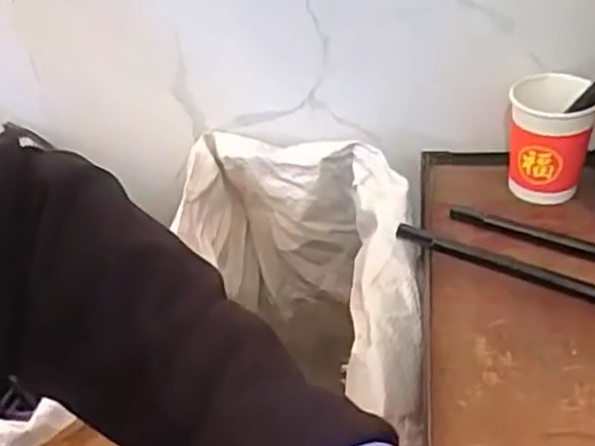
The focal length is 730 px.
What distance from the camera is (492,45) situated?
0.761 meters

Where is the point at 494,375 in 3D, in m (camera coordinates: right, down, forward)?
(0.120, 0.093, 0.446)

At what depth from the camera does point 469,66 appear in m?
0.815

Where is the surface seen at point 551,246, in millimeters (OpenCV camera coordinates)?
(187, 18, 539)

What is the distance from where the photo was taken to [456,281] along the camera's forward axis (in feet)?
1.674

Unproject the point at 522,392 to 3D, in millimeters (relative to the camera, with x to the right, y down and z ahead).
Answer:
(133, 101, 433)

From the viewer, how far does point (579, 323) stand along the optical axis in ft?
1.557

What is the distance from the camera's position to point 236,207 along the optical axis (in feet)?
2.228

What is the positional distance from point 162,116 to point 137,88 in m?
0.034

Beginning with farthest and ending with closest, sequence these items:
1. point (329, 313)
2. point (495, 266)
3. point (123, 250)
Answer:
point (329, 313) → point (495, 266) → point (123, 250)

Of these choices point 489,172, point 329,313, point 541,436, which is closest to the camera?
point 541,436

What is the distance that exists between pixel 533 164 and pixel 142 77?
0.348 metres

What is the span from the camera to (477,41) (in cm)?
74.8

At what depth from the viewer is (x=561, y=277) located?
50.1 cm

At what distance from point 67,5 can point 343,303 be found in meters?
0.365

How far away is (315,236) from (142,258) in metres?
0.378

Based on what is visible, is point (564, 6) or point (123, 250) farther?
point (564, 6)

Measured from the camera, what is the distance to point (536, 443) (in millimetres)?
400

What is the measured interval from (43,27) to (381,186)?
0.326 meters

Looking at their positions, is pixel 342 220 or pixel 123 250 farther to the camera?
pixel 342 220

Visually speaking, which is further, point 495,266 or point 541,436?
point 495,266

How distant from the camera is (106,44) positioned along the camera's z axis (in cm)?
63.9

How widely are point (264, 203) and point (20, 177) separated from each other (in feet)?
1.235
